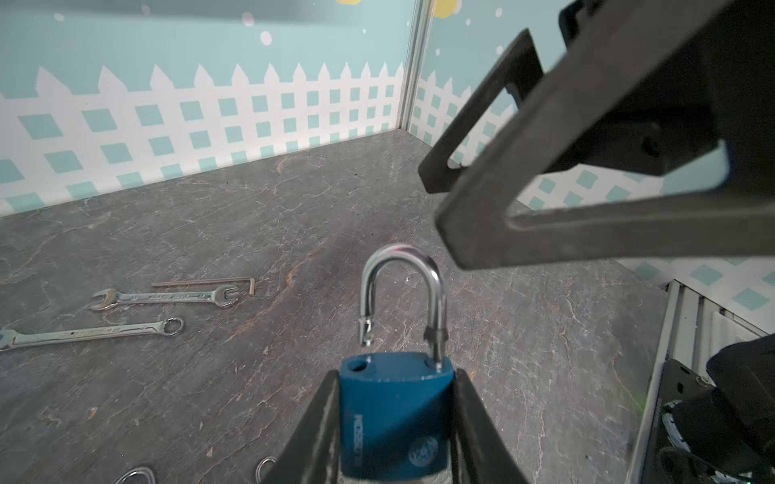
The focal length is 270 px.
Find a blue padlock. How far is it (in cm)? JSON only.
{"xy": [394, 387], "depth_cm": 8.3}
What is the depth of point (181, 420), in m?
0.246
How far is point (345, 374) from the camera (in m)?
0.085
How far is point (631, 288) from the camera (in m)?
0.476
